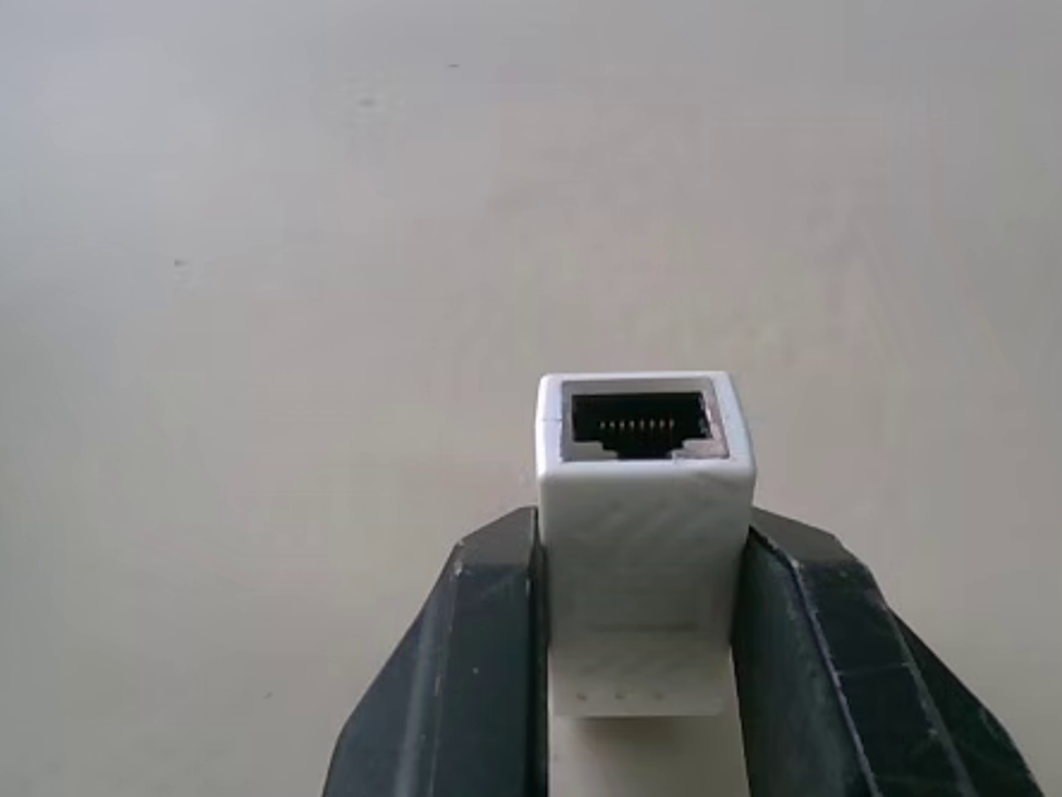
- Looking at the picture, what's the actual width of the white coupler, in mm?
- 19 millimeters
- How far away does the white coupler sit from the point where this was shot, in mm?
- 84 millimeters
